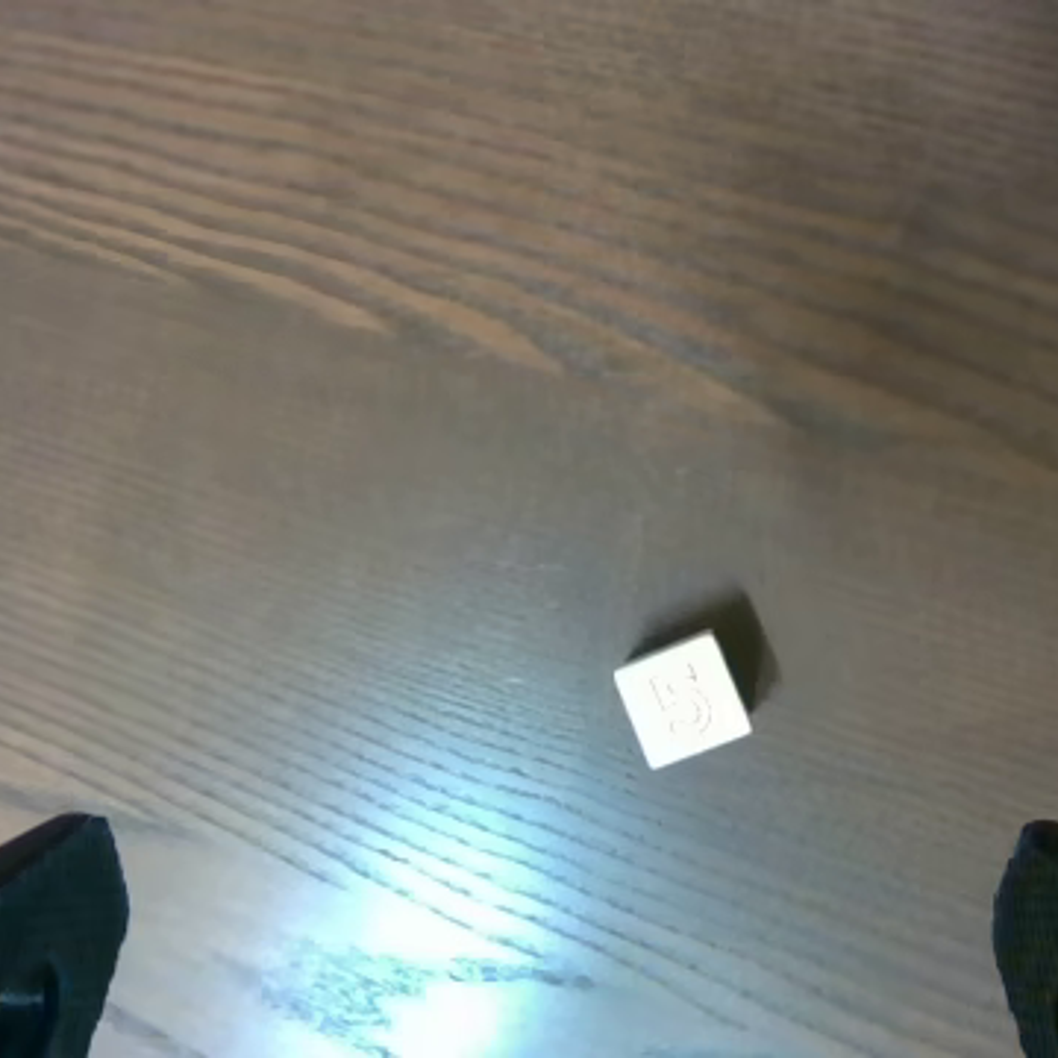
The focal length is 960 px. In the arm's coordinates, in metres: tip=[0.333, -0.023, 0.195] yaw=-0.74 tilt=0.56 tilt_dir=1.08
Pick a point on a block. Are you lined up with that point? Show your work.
Block: pixel (683, 703)
Going straight down, the gripper lands at: (641, 702)
Gap right in the image ≈ 0.011 m
Gap up in the image ≈ -0.001 m
Image right, in the arm's axes = (cos(yaw), sin(yaw)) = (cos(-0.74), sin(-0.74)) = (0.738, -0.674)
Image up, in the arm's axes = (-sin(yaw), cos(yaw)) = (0.674, 0.738)
Move = gap right × image right + gap up × image up = 0.011 × (0.738, -0.674) + (-0.001) × (0.674, 0.738) = (0.007, -0.008) m
Target = tip + move = (0.333, -0.023) + (0.007, -0.008) = (0.340, -0.031) m
Distance to move = √(0.007² + (-0.008)²) = 0.011 m
Lined up (within 0.02 m)? 0.011 < 0.02, so yes
